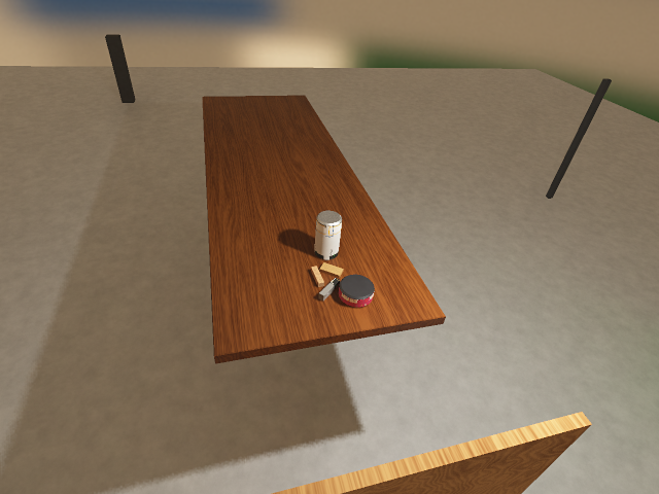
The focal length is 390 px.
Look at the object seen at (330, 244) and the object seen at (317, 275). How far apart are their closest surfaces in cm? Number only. 4.1
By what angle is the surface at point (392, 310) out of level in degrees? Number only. 0
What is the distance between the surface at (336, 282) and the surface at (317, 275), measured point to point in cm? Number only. 5.4
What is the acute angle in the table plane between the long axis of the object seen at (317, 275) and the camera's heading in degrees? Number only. 22
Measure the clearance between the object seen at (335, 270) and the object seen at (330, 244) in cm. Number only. 1.7
